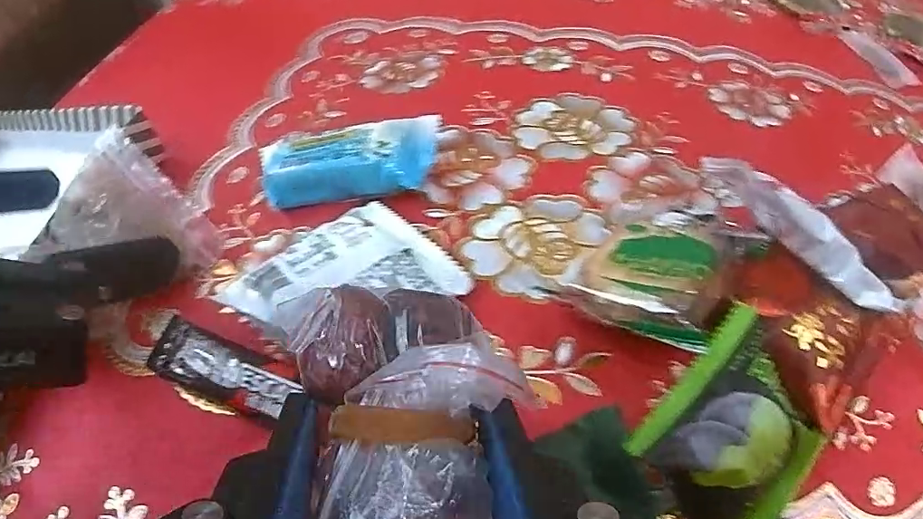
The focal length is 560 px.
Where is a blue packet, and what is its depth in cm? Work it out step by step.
Position in the image: (365, 160)
Opposite edges: (262, 174), (436, 151)
Apparent size = sqrt((436 - 262)**2 + (174 - 151)**2) = 176 px
Physical size ~ 7.8 cm
Distance = focal length * physical size / apparent size = 560 * 7.8 / 176 = 24.8 cm
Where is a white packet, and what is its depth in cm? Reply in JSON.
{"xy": [370, 246], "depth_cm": 21.3}
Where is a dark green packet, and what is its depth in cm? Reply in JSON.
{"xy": [727, 438], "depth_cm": 12.5}
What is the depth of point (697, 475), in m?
0.126
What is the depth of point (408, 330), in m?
0.125
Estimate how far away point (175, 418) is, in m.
0.203
